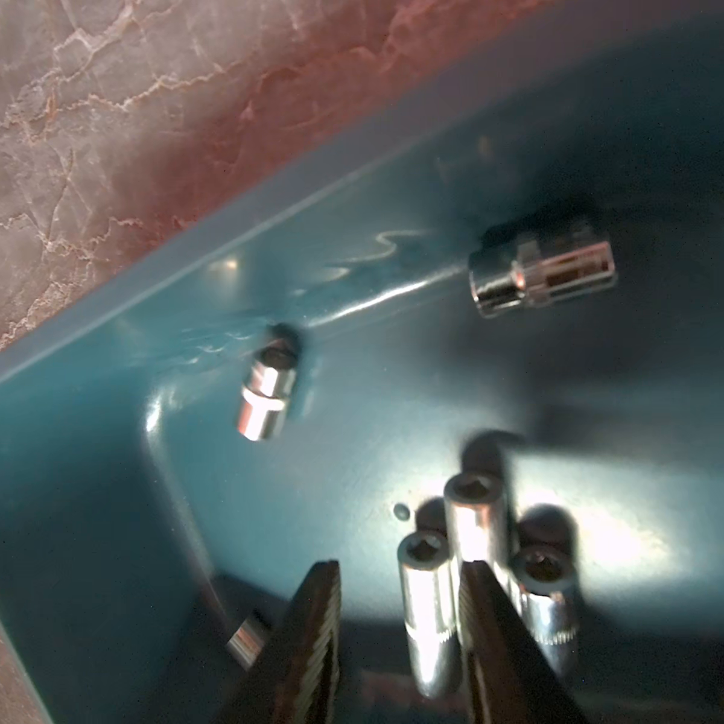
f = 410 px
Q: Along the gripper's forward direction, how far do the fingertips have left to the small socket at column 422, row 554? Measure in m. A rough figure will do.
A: 0.02
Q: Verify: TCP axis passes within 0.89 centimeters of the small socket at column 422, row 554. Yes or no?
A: no
